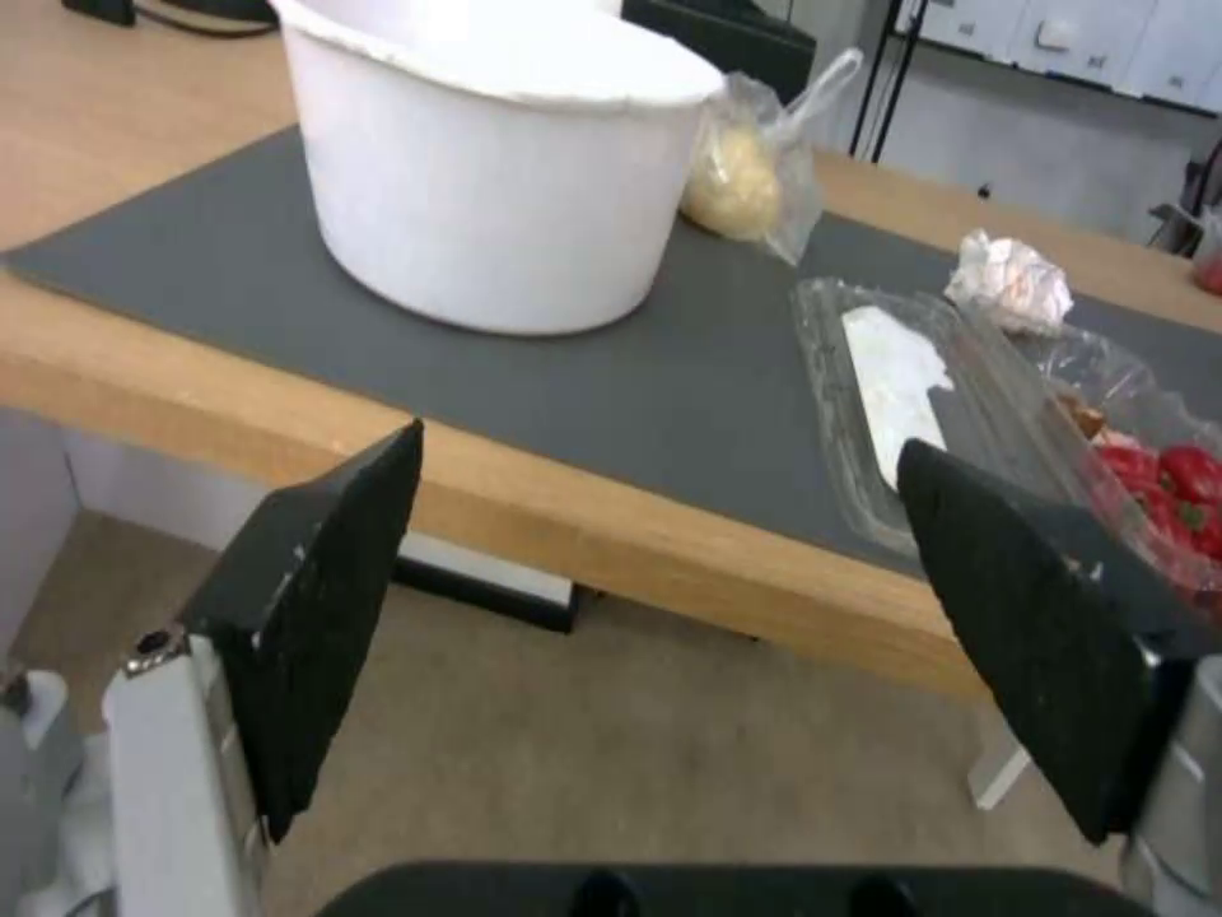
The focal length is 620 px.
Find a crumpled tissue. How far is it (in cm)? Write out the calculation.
Location: (1010, 283)
Endpoints: (958, 255), (1065, 314)
Span in the image = sqrt((1065 - 958)^2 + (314 - 255)^2) = 122 px
Real span: about 8.8 cm
Depth = focal length * real span / span in the image = 620 * 8.8 / 122 = 44.7 cm
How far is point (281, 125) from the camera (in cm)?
42.5
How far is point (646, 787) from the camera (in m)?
1.02
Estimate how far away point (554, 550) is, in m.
0.23
